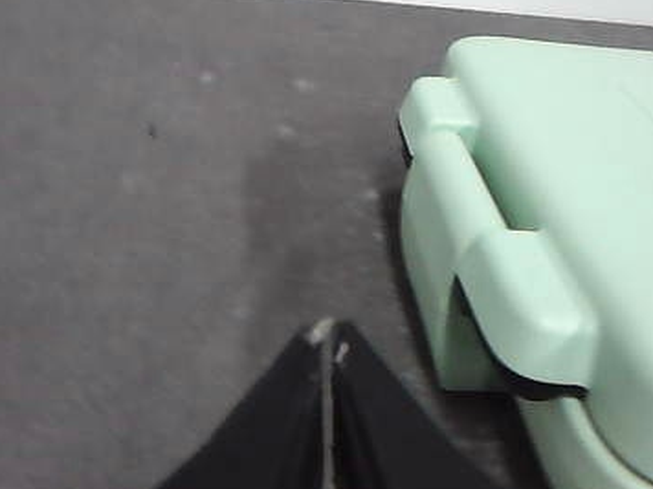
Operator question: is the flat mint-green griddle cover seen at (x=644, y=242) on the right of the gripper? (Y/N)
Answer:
Y
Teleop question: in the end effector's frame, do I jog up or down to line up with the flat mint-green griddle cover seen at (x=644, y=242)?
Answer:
down
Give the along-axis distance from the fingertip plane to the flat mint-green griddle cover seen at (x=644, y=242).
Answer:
0.126 m
